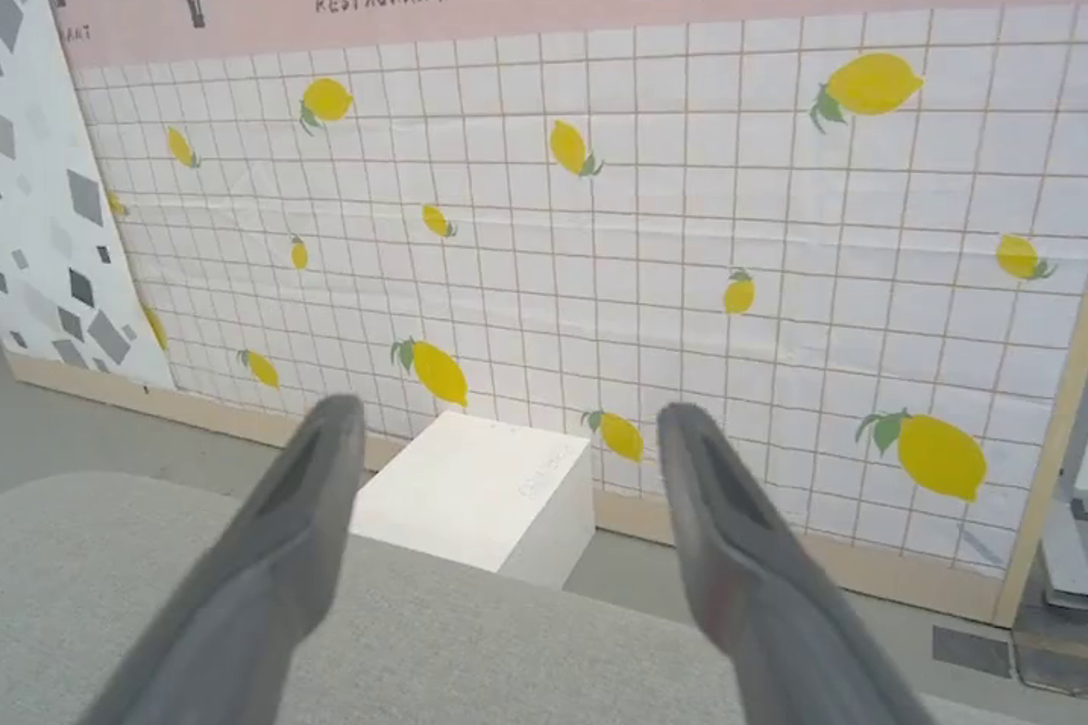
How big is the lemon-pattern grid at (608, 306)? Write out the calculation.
True size ≈ 119.5 cm
Edge pixels: (160, 324), (1082, 288)
Apparent size = √((1082 - 160)² + (324 - 288)²) = 923 px
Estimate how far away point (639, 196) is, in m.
0.768
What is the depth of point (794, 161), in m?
0.685
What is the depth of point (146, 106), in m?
1.036
